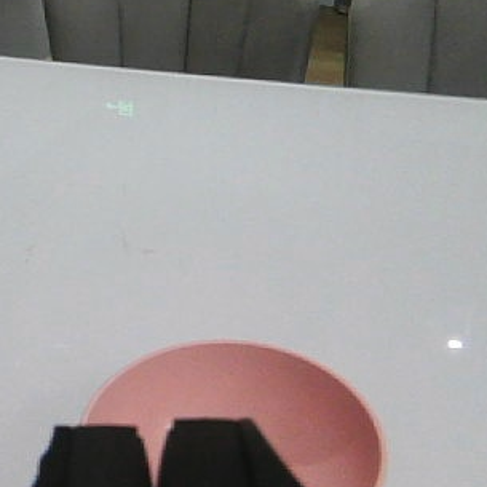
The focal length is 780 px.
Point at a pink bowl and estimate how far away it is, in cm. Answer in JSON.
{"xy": [316, 422], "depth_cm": 38.7}
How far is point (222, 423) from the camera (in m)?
0.109
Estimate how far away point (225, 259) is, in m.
0.582
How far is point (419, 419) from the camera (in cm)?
43.4
